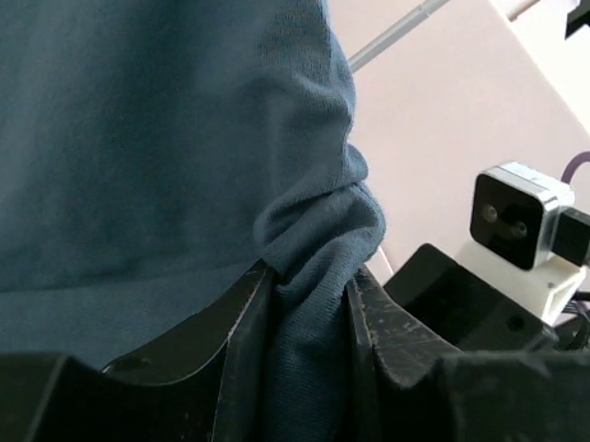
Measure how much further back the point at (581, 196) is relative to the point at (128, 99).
0.56 m
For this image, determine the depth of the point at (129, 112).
0.16 m
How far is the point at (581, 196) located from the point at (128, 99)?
0.74 m
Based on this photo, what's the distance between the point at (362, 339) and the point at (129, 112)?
0.11 m
